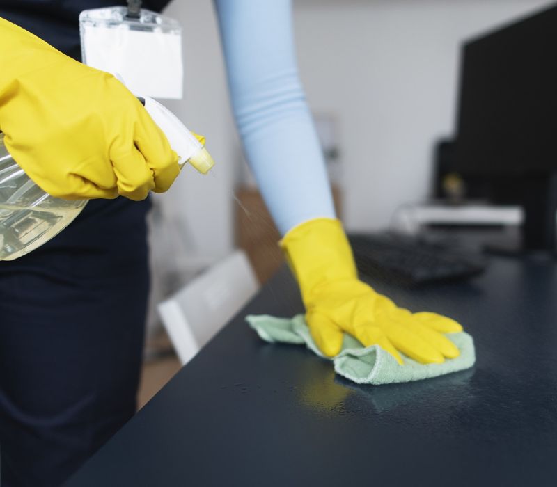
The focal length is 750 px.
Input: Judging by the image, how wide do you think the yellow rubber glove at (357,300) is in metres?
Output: 0.11 metres
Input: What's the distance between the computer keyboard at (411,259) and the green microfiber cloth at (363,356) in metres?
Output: 0.55 metres
